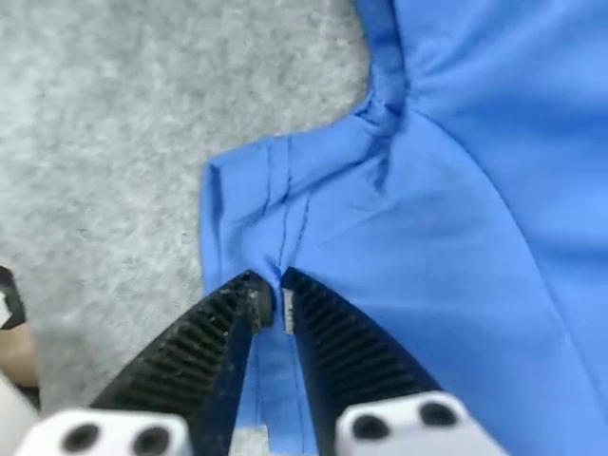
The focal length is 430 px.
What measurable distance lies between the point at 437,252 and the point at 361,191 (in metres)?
0.030

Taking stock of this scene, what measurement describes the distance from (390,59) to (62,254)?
10.8 centimetres

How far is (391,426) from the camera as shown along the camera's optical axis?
0.074 metres

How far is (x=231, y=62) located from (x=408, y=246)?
69mm

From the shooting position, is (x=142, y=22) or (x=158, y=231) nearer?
(x=142, y=22)

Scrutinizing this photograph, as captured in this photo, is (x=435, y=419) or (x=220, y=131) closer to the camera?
(x=435, y=419)

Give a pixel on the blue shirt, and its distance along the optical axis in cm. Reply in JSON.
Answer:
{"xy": [275, 189], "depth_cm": 11.7}

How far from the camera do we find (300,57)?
10.6cm

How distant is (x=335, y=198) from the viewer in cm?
11.8

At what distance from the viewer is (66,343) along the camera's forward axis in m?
0.145

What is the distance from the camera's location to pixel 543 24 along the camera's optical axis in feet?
0.321

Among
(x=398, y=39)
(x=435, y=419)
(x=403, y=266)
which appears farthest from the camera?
(x=403, y=266)

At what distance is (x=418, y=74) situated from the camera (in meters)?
0.103

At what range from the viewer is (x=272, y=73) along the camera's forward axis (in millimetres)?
108

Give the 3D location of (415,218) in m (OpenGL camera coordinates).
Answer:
(0.033, 0.001, -0.120)

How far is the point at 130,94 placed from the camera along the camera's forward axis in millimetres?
109

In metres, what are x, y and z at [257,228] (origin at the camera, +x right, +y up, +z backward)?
(-0.012, -0.002, -0.121)

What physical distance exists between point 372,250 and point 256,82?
57mm
